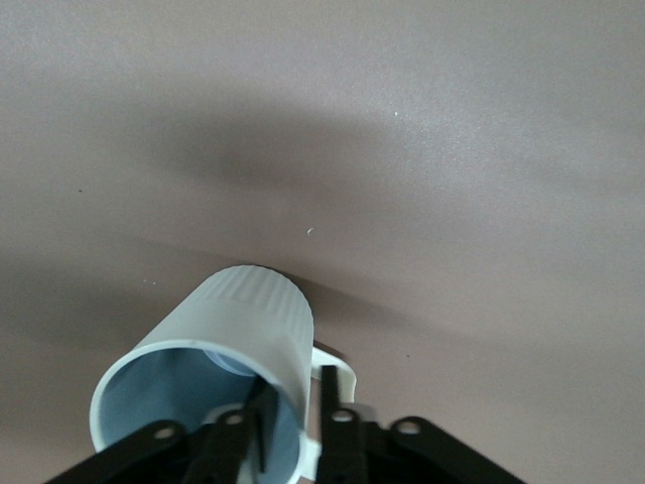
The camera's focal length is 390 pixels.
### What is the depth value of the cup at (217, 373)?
approx. 8.5 in

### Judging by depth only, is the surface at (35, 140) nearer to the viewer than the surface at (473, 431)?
yes

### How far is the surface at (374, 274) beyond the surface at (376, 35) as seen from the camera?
approx. 1.3 in

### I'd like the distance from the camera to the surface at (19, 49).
approx. 8.0 in

